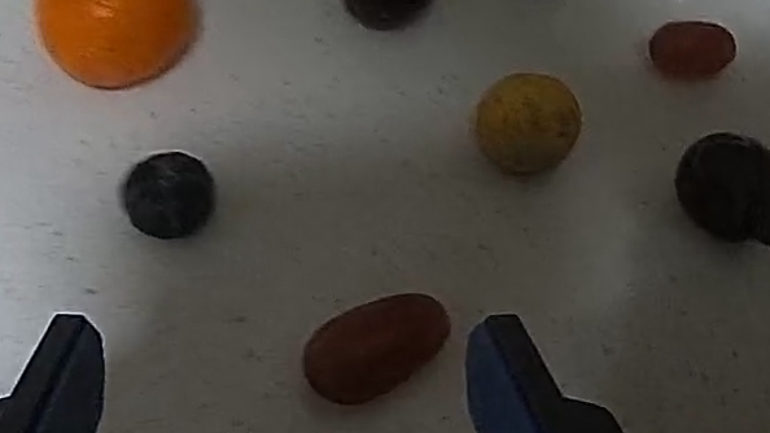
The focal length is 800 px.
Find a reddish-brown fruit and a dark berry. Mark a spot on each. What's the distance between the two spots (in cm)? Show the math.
Reddish-brown fruit: pixel (361, 354), depth: about 15.6 cm
Dark berry: pixel (166, 196), depth: about 18.5 cm
Offset in the image plane: about 5.2 cm
Depth offset = 18.5 - 15.6 = 2.9 cm
Straight-line distance = sqrt(offset in the image plane^2 + depth offset^2) = sqrt(5.2^2 + 2.9^2) = 6.0 cm
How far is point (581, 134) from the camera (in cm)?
21.0
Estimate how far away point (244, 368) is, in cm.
16.8
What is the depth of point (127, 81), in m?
0.218
